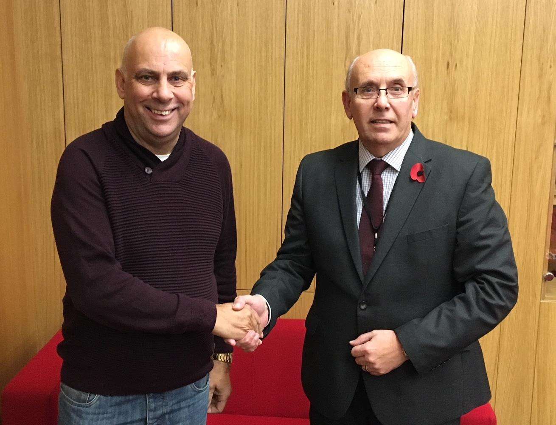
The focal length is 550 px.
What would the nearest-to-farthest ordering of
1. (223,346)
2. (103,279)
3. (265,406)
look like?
(103,279) < (223,346) < (265,406)

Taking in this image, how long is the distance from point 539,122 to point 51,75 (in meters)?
2.39

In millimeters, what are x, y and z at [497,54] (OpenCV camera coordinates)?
(1042, -751, 2592)

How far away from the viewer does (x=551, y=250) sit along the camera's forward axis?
109 inches

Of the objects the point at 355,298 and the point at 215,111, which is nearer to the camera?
the point at 355,298

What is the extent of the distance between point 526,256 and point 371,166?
1513mm

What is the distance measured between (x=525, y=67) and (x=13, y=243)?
102 inches

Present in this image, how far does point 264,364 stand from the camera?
247 cm

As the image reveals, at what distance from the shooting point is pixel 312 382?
1.66 meters

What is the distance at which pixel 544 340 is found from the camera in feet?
9.11

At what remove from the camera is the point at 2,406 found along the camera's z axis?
2111mm

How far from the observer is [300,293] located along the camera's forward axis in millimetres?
1826

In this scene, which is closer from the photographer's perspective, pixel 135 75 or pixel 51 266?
pixel 135 75

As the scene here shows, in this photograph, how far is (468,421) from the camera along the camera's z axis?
7.09ft

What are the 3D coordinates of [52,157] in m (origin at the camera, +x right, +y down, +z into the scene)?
(-1.14, -0.28, 2.75)

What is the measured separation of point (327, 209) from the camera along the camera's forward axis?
1.64 m

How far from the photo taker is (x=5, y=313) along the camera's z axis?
2508mm

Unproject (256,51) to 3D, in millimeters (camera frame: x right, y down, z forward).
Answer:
(-102, -779, 2637)

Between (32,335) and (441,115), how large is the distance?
2344 mm

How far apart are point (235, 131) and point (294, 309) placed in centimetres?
96

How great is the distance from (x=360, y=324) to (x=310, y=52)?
60.1 inches

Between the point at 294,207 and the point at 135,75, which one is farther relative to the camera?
the point at 294,207

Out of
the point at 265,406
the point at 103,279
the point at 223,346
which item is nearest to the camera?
the point at 103,279
